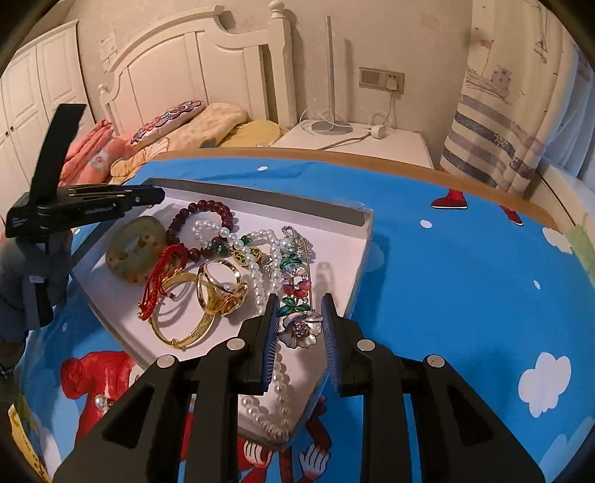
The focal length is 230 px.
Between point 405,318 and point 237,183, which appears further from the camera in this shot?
point 237,183

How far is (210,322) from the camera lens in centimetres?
14.6

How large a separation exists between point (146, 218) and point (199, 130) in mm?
701

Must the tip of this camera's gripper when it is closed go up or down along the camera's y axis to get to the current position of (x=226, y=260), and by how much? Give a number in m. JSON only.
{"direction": "up", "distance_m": 0.024}

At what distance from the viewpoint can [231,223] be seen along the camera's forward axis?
21.1 cm

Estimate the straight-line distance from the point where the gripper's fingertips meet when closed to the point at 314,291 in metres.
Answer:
0.036

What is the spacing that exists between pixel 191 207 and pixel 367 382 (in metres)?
0.238

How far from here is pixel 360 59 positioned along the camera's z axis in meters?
0.633

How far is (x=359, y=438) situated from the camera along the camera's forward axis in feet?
0.308

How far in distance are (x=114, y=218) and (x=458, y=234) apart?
0.316 m

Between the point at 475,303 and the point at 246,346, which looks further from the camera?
the point at 475,303

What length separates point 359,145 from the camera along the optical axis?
666 mm

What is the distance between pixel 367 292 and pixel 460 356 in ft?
0.287

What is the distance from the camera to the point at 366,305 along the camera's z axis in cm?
15.4

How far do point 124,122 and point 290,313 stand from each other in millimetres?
1872

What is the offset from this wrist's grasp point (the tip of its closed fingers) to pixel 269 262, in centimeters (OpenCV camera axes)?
(-2.3, -2.4, 4.2)

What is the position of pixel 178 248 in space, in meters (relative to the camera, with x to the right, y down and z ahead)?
(-0.099, 0.003, 0.170)

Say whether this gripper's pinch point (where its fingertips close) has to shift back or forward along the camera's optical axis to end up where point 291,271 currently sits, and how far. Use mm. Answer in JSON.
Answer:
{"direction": "forward", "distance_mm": 30}

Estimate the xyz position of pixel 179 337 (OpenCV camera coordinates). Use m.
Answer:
(-0.087, 0.067, 0.142)

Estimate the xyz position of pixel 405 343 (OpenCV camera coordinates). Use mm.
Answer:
(71, 65, 131)

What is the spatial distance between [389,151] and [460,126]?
0.806ft

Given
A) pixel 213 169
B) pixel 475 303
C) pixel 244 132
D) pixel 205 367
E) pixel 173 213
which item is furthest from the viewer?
pixel 244 132

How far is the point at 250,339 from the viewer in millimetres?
84

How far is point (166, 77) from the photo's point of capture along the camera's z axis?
828mm

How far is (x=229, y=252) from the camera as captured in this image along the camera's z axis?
0.611 feet

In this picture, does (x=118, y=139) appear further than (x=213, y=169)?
Yes

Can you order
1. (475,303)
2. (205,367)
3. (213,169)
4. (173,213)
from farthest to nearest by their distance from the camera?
1. (213,169)
2. (173,213)
3. (475,303)
4. (205,367)
